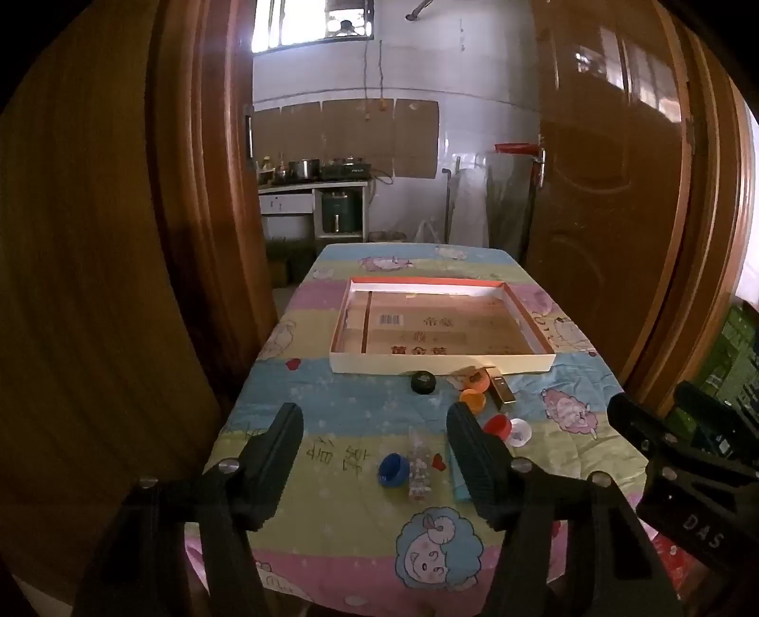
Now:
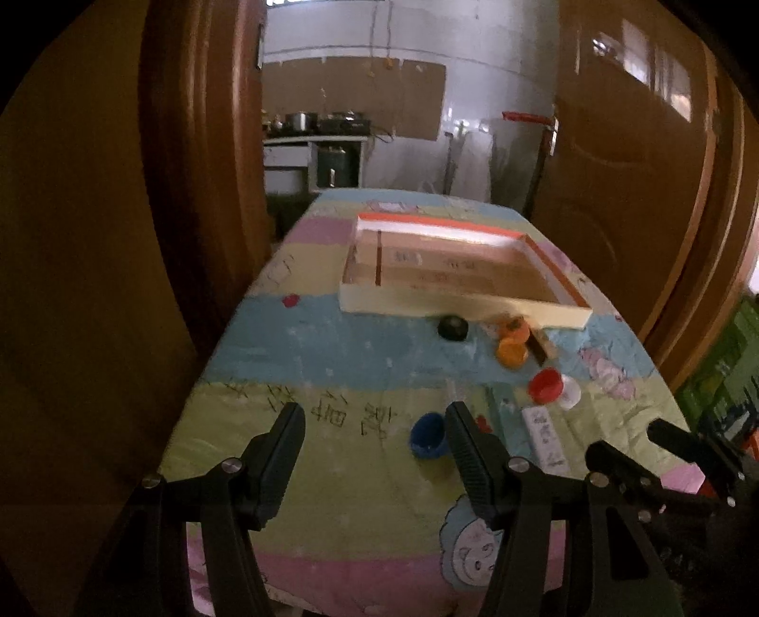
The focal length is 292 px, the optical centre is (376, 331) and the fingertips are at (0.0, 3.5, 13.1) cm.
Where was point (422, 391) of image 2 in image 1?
[392, 437]
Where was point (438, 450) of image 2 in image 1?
[398, 481]
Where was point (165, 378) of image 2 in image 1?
[197, 428]
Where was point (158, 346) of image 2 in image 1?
[188, 404]
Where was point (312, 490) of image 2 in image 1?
[305, 508]
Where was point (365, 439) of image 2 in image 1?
[345, 473]
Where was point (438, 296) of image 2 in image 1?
[411, 357]
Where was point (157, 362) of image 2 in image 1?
[189, 419]
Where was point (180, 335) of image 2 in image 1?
[205, 394]
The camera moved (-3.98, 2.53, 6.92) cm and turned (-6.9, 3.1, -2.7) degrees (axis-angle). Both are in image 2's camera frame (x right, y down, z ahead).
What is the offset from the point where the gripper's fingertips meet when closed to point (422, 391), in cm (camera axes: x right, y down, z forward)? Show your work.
Same point in image 1: (392, 437)
Lens distortion: small
With the camera's turn undone = (392, 437) rotated by (6.9, -3.1, 2.7) degrees = (372, 399)
Shift in x = 372 - 422 = -50 px
Pixels from centre = 372 - 376 = -4 px
Depth = (focal length * move right - pixels from centre * move ahead) / shift = (292 * (-3.98) - (-4) * 6.92) / (-50) = (-1162.16 - (-27.68)) / (-50) = -1134.48 / (-50) = 22.7 cm
Right of the camera ~ 3.7 cm
Down from the camera ~ 4.8 cm
From the fingertips = (right, down, depth) - fingertips = (3.7, 4.8, 22.7) - (0.0, 3.5, 13.1) = (3.7, 1.3, 9.6) cm
Would the fingertips close on that exact spot? no
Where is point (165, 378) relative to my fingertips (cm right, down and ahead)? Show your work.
Same point in image 1: (197, 428)
Lens distortion: large, but it mostly cancels out here
With the camera's turn undone = (197, 428) rotated by (6.9, -3.1, 2.7) degrees = (177, 384)
Shift in x = 177 - 165 = 12 px
Pixels from centre = 177 - 376 = -199 px
Depth = (focal length * move right - pixels from centre * move ahead) / shift = (292 * (-3.98) - (-199) * 6.92) / 12 = (-1162.16 - (-1377.08)) / 12 = 214.92 / 12 = 17.9 cm
Right of the camera ~ -16.1 cm
Down from the camera ~ 3.5 cm
From the fingertips = (right, down, depth) - fingertips = (-16.1, 3.5, 17.9) - (0.0, 3.5, 13.1) = (-16.1, 0.0, 4.8) cm
Would the fingertips close on that exact spot? no
